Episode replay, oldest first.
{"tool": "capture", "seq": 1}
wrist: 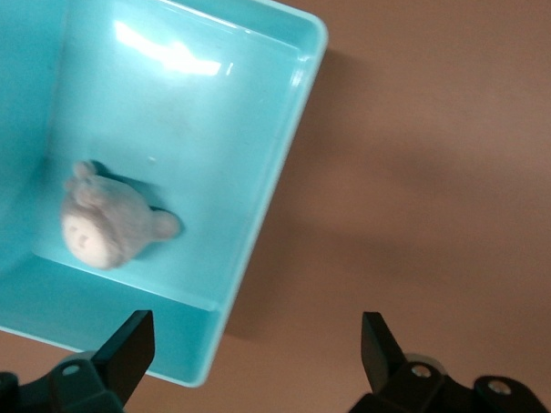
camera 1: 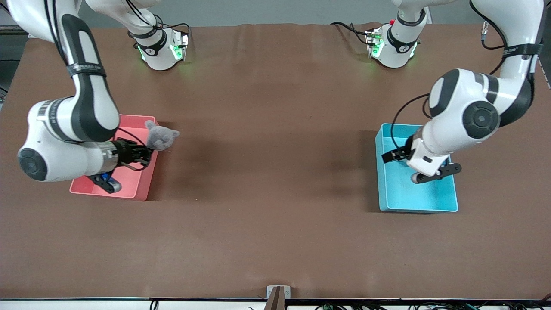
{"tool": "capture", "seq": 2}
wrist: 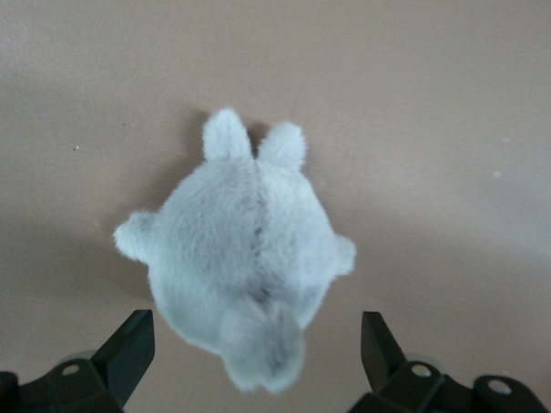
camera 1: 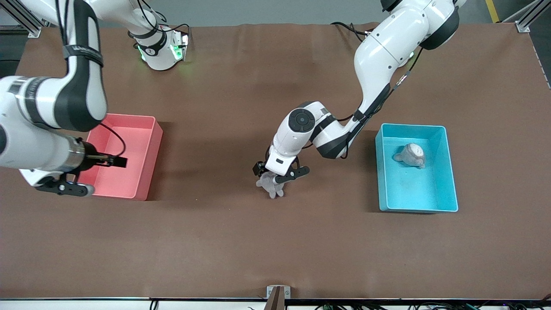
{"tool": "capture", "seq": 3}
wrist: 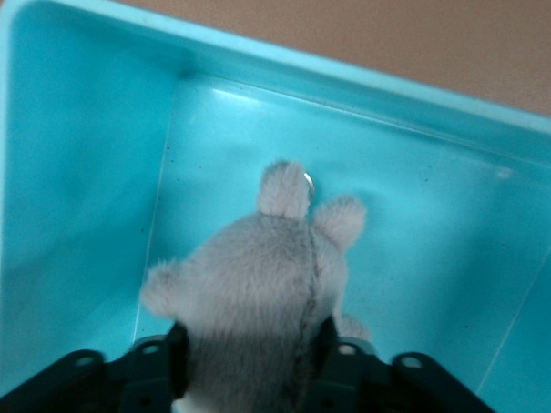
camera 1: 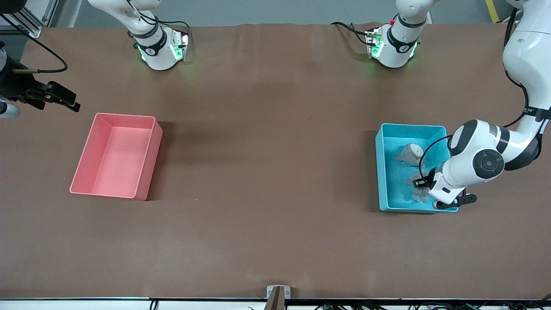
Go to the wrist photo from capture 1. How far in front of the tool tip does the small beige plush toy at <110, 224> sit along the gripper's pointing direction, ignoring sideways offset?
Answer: 143 mm
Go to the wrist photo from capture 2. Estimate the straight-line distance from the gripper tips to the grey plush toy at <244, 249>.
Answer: 44 mm
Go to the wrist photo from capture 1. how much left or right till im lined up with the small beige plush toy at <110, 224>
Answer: Left 137 mm
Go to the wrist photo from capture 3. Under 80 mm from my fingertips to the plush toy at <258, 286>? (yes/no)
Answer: Yes
